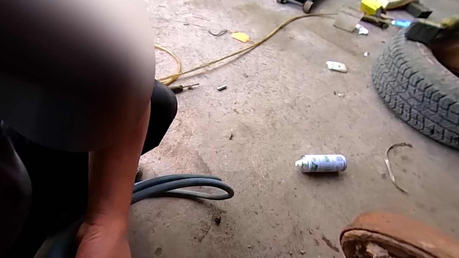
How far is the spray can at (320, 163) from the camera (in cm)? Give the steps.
Edges: (294, 163), (347, 163)
True size ≈ 20.2 cm
Size in the image = 347 - 294 = 53 px
Focal length ≈ 200 px
Distance = focal length × true size / size in the image = 200 × 20.2 / 53 = 76.2 cm
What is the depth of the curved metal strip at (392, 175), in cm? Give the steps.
Edges: (406, 142), (401, 191)
True size ≈ 21.1 cm
Size in the image = √((406 - 401)² + (191 - 142)²) = 49 px
Distance = focal length × true size / size in the image = 200 × 21.1 / 49 = 86.1 cm
